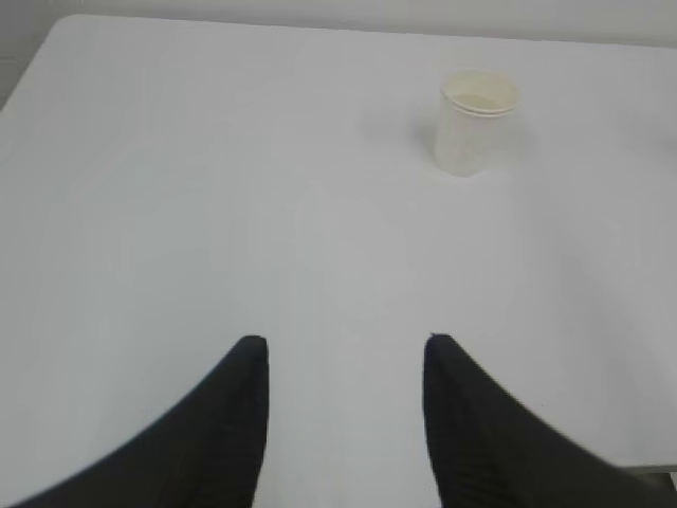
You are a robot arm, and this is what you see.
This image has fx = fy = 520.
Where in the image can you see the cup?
x=475, y=121
